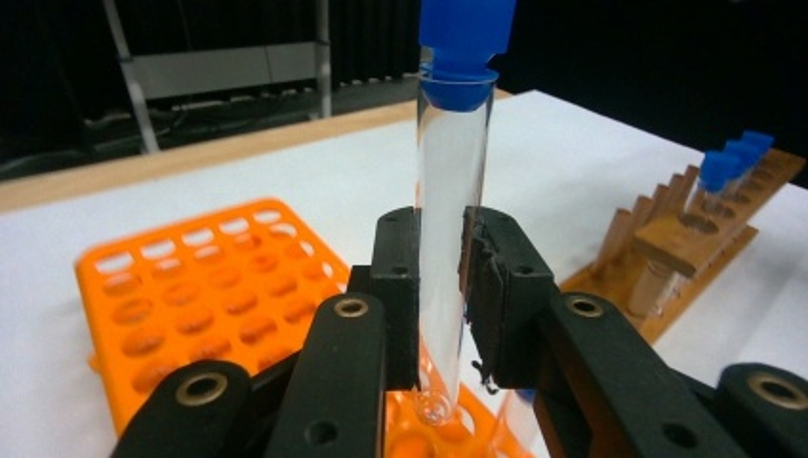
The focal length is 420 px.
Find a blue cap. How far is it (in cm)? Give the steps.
Pixel: (719, 165)
Edge pixels: (709, 189), (723, 154)
Span in the image = sqrt((723 - 709)^2 + (189 - 154)^2) = 38 px
Real span: about 2.0 cm
Depth = focal length * real span / span in the image = 420 * 2.0 / 38 = 22.1 cm
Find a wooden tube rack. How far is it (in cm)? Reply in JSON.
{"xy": [688, 254], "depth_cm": 21.8}
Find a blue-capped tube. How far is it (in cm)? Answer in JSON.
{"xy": [464, 23], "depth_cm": 5.9}
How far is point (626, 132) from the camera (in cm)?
59.9
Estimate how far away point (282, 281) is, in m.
0.23
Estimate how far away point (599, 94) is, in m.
1.11
